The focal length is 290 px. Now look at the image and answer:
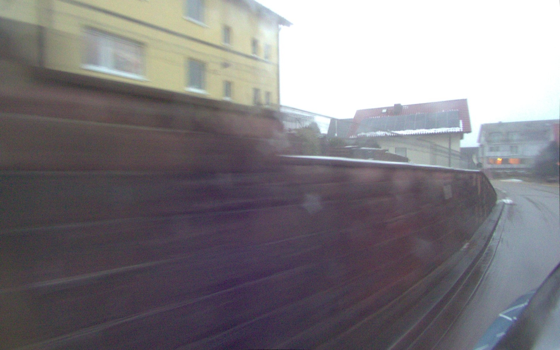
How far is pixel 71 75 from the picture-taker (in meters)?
1.64

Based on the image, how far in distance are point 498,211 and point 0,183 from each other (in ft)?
44.4

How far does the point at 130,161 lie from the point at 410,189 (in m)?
3.38

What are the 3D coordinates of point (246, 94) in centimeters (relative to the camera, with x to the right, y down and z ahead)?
(-23, -56, 219)

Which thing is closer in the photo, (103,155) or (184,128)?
(103,155)

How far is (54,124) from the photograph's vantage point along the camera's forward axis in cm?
136

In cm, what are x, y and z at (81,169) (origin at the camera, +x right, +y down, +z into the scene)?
(-96, -1, 142)

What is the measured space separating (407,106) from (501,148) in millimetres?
54867

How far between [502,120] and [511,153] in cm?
960

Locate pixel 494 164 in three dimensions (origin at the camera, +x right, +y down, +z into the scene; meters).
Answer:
(54.36, -1.78, 72.04)

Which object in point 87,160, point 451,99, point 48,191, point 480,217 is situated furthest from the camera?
point 451,99

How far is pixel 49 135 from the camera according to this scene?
1.35 m

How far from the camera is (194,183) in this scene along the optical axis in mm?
1761

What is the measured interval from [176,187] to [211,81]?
0.95 meters

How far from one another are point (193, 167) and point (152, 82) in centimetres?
52

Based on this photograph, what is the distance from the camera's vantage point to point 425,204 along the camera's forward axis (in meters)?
4.14

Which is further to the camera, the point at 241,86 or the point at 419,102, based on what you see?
the point at 419,102

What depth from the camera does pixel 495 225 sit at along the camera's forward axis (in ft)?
26.2

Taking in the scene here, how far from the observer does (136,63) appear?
1.74m

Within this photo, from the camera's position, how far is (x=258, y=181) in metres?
2.06

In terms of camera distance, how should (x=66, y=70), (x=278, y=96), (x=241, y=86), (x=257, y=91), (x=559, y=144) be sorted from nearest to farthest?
(x=66, y=70), (x=257, y=91), (x=241, y=86), (x=278, y=96), (x=559, y=144)

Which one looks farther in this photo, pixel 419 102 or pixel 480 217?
pixel 419 102

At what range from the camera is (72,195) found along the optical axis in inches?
53.5
